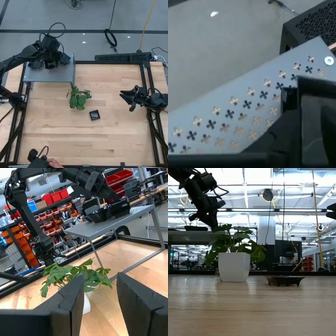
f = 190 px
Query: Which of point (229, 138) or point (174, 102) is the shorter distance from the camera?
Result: Point (229, 138).
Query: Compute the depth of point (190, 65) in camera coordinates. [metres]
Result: Approx. 1.28 metres.
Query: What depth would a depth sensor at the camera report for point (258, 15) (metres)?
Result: Approx. 1.38 metres.
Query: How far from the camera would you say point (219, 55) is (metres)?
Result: Approx. 1.29 metres.
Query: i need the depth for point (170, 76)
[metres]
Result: Approx. 1.27 metres.
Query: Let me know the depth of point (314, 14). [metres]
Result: Approx. 0.69 metres.
